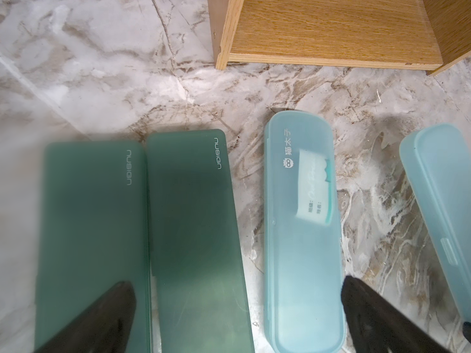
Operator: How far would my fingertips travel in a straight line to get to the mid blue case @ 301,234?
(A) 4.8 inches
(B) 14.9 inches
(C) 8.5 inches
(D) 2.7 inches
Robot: (A) 4.8 inches
